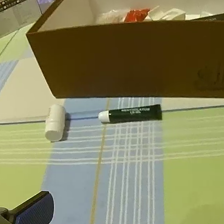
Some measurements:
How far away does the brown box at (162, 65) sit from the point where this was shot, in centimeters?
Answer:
32.5 cm
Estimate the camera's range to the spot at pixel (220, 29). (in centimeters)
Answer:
26.5 cm
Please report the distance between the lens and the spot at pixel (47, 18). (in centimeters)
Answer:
37.8 cm
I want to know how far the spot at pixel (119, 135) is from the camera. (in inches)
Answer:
13.3 in
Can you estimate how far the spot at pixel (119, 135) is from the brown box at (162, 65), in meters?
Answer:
0.104 m
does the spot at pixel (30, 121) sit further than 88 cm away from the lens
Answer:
no
